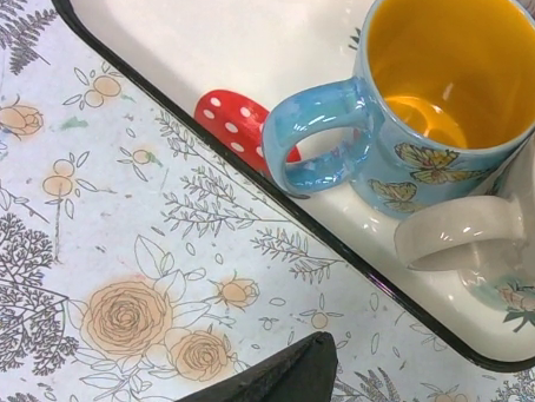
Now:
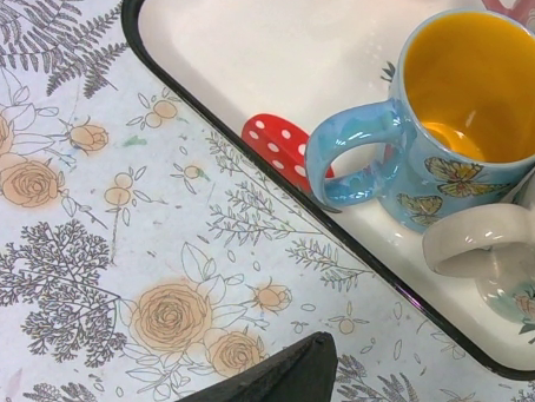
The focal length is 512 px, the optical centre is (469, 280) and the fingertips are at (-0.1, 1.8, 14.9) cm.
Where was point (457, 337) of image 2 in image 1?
[438, 330]
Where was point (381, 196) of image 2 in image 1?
[351, 180]
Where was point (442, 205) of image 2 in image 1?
[417, 192]
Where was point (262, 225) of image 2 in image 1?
[223, 214]
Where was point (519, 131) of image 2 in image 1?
[501, 106]
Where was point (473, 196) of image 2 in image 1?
[449, 182]
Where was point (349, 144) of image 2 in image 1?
[310, 129]
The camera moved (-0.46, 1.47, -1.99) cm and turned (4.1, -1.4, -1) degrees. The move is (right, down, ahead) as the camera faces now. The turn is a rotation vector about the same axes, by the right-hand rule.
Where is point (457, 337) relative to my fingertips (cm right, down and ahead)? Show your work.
Match in image 1: (438, 330)
Lens distortion: small
With the camera's turn undone = (438, 330) rotated by (-4.1, 1.4, 1) degrees = (449, 367)
Parallax in y = 367 - 337 = 30 px
Pixels from centre = 367 - 280 = 87 px
Depth = (focal length · move down - pixels from centre · move ahead) / parallax = (512 · 1.47 - 87 · (-1.99)) / 30 = (752.64 - (-173.13)) / 30 = 925.77 / 30 = 30.9 cm
Right of the camera = (x - centre x) · depth / focal length = (457 - 469) · 30.9 / 512 = -0.7 cm
Down from the camera = (y - centre y) · depth / focal length = (337 - 280) · 30.9 / 512 = 3.4 cm
From the fingertips = (right, down, depth) - fingertips = (-0.7, 3.4, 30.9) - (-0.1, 1.8, 14.9) = (-0.6, 1.6, 16.0) cm
Between the fingers? no
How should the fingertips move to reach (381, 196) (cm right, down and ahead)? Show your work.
Match in image 1: (351, 180)
Lens distortion: small
With the camera's turn undone = (351, 180) rotated by (-4.1, 1.4, 1) degrees = (367, 216)
Parallax in y = 216 - 196 = 20 px
Pixels from centre = 216 - 280 = -64 px
Depth = (focal length · move down - pixels from centre · move ahead) / parallax = (512 · 1.47 - (-64) · (-1.99)) / 20 = (752.64 - 127.36) / 20 = 625.28 / 20 = 31.3 cm
Right of the camera = (x - centre x) · depth / focal length = (381 - 469) · 31.3 / 512 = -5.4 cm
Down from the camera = (y - centre y) · depth / focal length = (196 - 280) · 31.3 / 512 = -5.1 cm
From the fingertips = (right, down, depth) - fingertips = (-5.4, -5.1, 31.3) - (-0.1, 1.8, 14.9) = (-5.3, -6.9, 16.4) cm
Between the fingers? no
